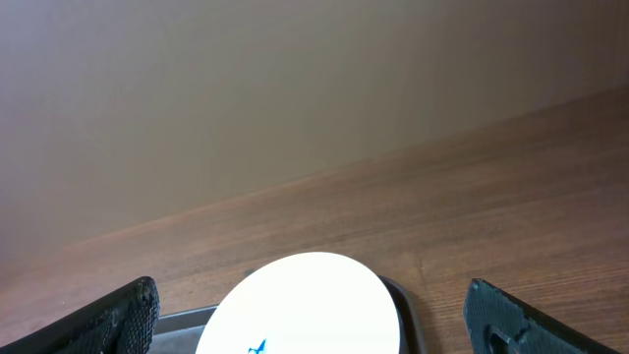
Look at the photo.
For the fingers to line up with the tray at pixel column 408, row 313, the hand should shift 9 cm to the right.
For the fingers to line up with the plate at pixel column 303, row 305, the hand should shift 1 cm to the left.
The up/down move of the end effector in its own frame that lines it up with the tray at pixel column 408, row 313 is 16 cm down.
The up/down offset of the plate at pixel column 303, row 305 from the tool axis, in the tool frame, is 18 cm down.
Looking down the gripper's axis, the fingertips are behind the tray at pixel column 408, row 313 by 14 cm.
